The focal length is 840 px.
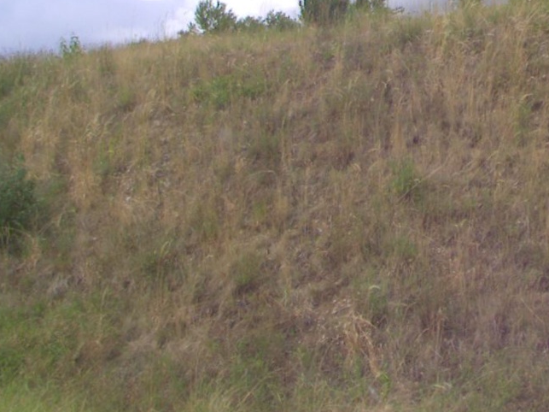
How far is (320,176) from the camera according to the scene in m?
8.87

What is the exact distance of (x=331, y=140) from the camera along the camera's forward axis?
9.25 m

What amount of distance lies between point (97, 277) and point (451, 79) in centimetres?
425

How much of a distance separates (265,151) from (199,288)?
7.19 feet

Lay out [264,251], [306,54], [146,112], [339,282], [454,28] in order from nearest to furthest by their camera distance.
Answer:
[339,282] → [264,251] → [454,28] → [306,54] → [146,112]

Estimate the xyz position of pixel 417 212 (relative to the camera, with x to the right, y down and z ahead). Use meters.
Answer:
(1.30, 0.06, 7.50)

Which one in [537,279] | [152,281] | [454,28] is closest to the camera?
[537,279]

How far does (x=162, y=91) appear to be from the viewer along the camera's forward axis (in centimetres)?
1231

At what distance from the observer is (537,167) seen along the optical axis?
7.21m

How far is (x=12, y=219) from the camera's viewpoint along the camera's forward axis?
35.0 ft

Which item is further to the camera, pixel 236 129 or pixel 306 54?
pixel 306 54

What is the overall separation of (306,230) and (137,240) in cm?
209

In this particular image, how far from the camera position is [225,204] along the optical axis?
9.15 m

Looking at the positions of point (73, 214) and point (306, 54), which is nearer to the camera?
point (73, 214)

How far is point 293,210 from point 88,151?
4398 mm

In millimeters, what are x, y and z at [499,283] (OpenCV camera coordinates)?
(1697, 567, 6201)

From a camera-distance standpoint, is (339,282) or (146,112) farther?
(146,112)

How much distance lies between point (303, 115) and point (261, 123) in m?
0.51

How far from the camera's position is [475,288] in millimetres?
6414

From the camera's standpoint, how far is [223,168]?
9878 mm

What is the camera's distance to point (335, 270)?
7460 millimetres

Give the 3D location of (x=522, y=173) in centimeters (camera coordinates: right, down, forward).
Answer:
(224, -28, 735)

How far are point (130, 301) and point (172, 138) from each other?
10.9ft
